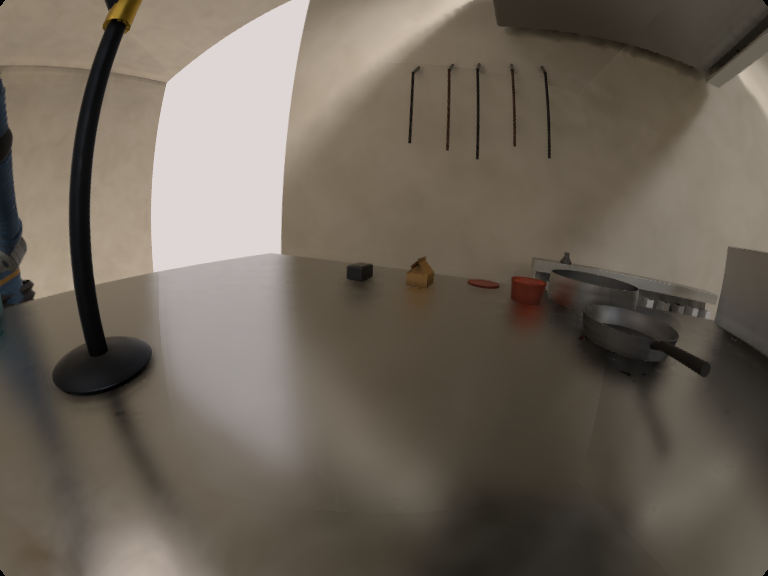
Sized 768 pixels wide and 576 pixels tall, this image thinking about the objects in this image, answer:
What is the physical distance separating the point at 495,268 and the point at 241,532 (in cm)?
144.6

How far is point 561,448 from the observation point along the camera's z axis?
0.224 meters

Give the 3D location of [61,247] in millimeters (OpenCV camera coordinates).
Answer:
(-4371, -549, 2064)

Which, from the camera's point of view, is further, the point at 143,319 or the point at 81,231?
the point at 143,319

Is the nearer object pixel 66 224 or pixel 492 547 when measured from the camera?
pixel 492 547

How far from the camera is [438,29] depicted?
46.93 inches

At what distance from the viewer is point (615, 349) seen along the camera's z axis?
0.432 m

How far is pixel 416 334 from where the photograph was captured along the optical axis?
52.4 cm

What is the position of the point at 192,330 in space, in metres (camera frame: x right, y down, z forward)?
(-0.357, 0.079, 0.449)

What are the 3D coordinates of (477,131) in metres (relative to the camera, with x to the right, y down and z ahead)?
(0.450, -0.754, 1.191)

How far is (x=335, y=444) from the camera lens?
241 millimetres

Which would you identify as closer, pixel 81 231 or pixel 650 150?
pixel 81 231

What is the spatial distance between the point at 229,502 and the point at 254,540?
0.041 m

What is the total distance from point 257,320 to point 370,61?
5.663 feet

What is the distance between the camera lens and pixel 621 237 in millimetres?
1071

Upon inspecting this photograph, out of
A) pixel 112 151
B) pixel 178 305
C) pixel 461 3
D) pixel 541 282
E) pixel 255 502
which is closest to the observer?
pixel 255 502

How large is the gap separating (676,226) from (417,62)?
169.7cm

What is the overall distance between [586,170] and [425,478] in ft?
4.925

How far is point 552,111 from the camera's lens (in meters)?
1.085

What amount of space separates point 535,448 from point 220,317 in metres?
0.584

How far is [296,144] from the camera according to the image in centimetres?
173.2

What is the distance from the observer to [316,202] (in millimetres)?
1748

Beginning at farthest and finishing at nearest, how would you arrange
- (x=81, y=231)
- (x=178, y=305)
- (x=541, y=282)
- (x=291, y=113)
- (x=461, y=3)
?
(x=291, y=113) → (x=461, y=3) → (x=541, y=282) → (x=178, y=305) → (x=81, y=231)
